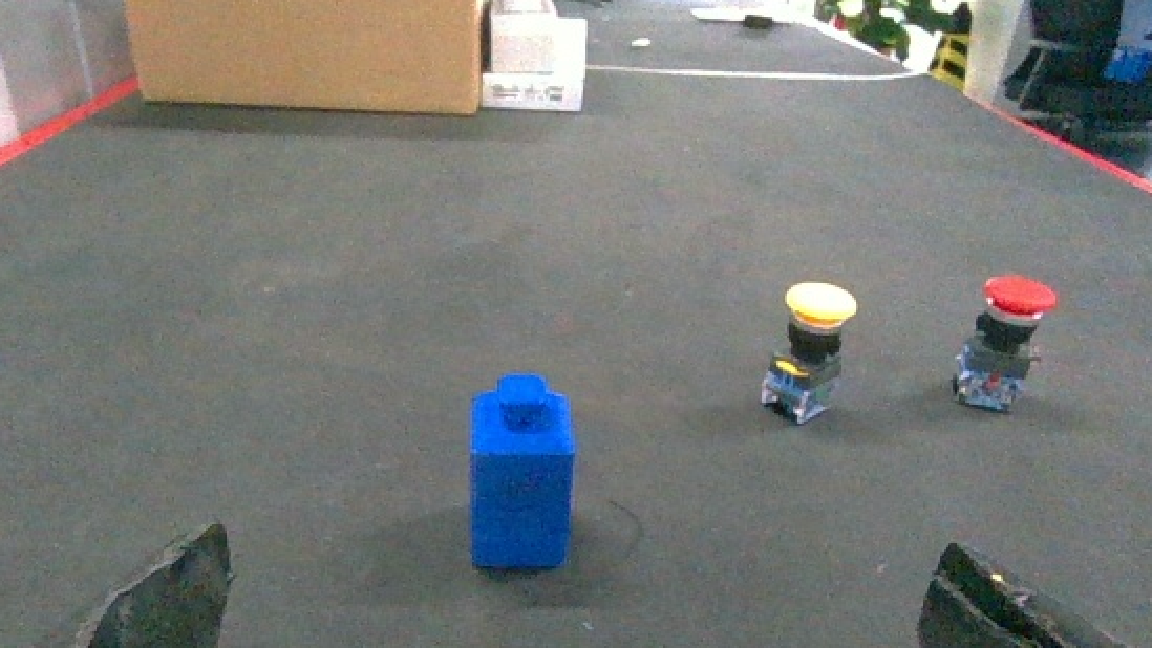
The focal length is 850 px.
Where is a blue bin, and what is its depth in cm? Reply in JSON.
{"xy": [521, 472], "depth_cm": 37.8}
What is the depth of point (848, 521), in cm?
44.5
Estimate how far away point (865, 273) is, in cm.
73.1
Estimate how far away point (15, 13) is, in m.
1.014
